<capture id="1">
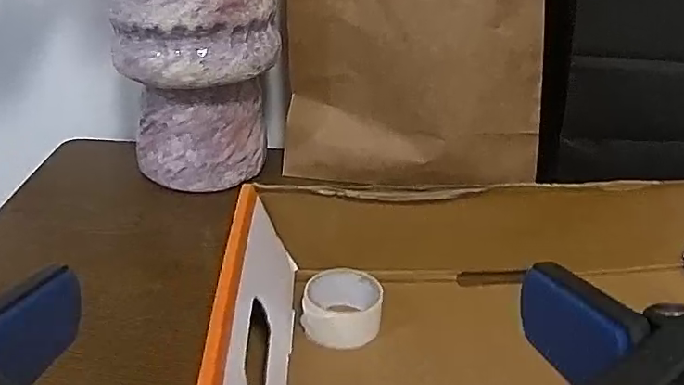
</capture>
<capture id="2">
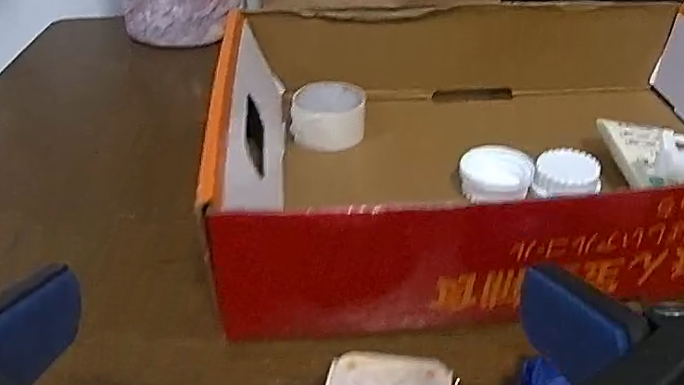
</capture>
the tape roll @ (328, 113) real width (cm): 4.6
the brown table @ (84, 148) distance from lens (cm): 43.7
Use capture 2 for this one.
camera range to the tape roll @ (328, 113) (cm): 43.1
